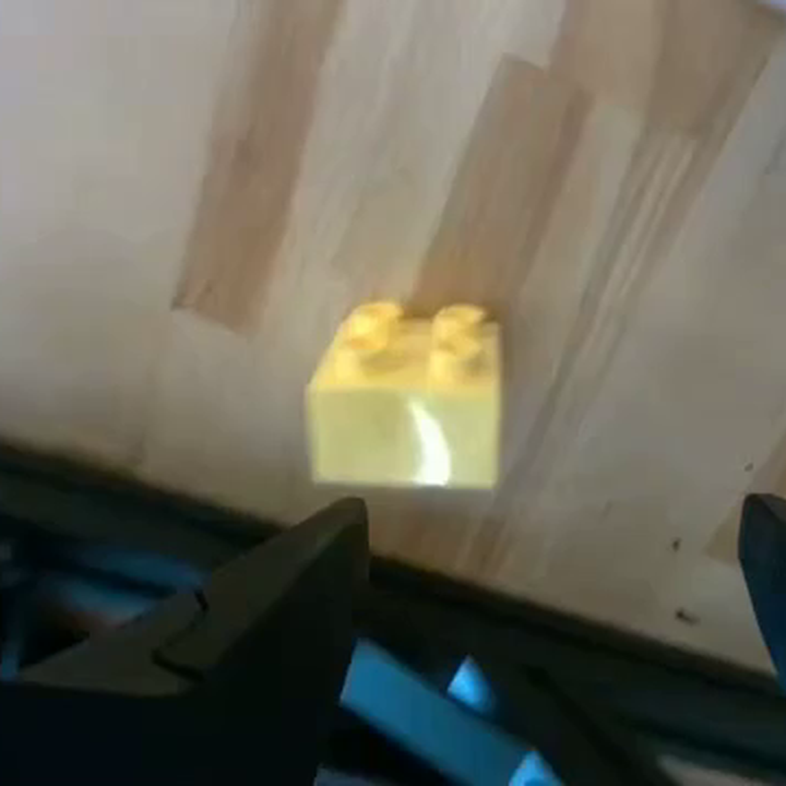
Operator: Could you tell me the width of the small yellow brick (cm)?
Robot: 3.3 cm
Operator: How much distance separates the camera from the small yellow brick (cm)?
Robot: 12.0 cm
